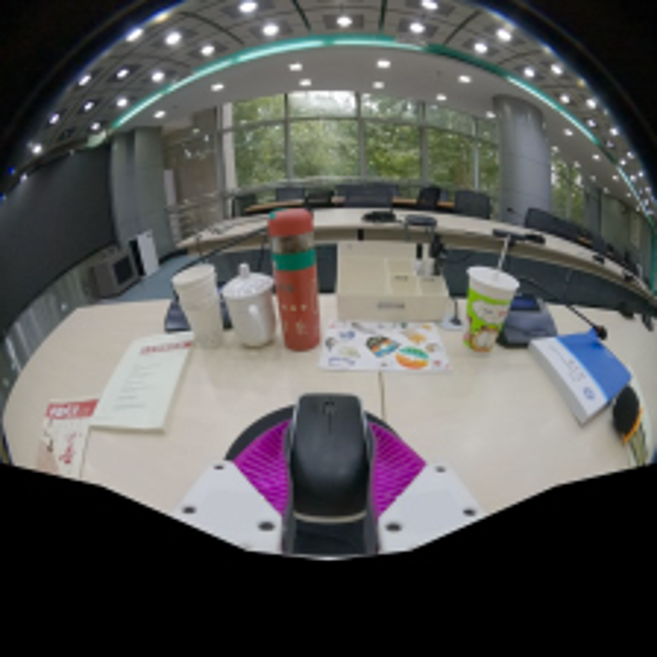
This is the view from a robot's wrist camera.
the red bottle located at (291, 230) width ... 56 millimetres
